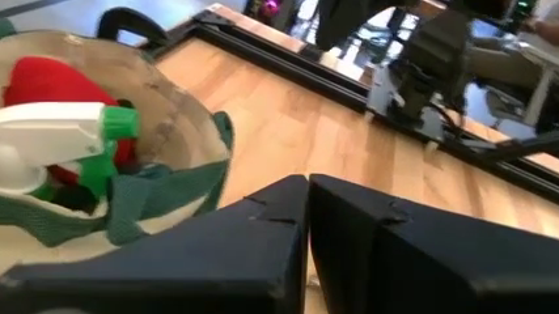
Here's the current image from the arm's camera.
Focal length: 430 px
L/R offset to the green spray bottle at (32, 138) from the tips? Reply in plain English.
The lateral offset of the green spray bottle at (32, 138) from the gripper fingertips is 0.118 metres to the left.
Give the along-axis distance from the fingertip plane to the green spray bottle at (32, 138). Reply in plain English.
Only counting the approach direction, the green spray bottle at (32, 138) is forward of the fingertip plane by 0.080 metres.
